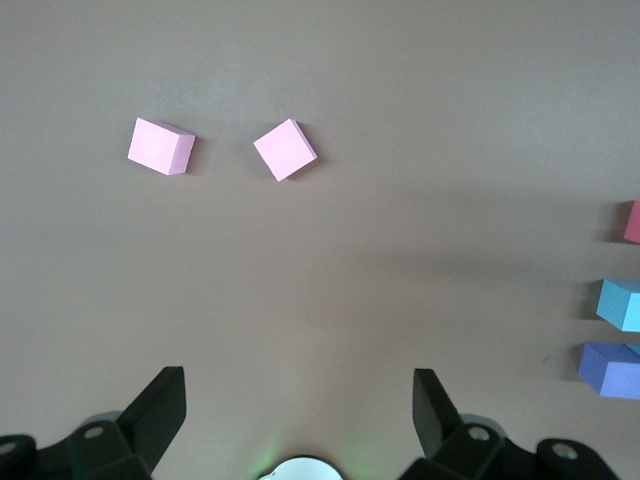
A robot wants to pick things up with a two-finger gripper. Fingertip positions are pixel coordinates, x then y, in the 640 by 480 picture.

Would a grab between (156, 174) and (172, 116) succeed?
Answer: Yes

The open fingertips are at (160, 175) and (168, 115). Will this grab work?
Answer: Yes

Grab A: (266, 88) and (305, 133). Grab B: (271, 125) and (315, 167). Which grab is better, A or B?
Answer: B

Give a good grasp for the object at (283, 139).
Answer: [[264, 165], [311, 134]]

